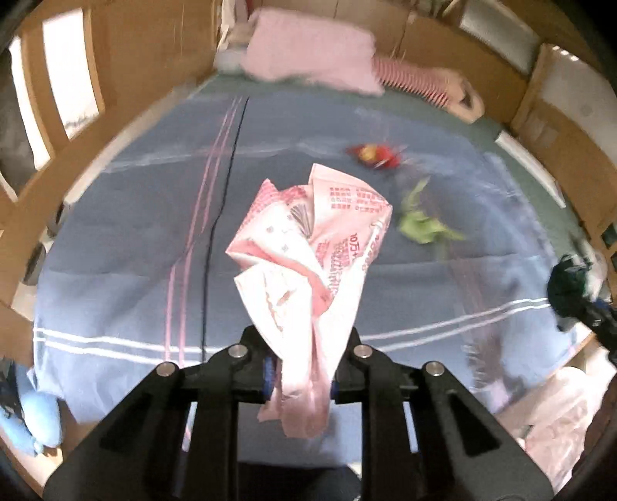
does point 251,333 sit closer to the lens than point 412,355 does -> yes
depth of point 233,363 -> about 7.0 cm
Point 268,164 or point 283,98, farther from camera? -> point 283,98
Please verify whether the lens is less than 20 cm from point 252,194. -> no
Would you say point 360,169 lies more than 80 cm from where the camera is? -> no
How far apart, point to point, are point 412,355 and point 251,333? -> about 18.4 cm
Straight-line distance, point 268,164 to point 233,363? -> about 31.0 cm
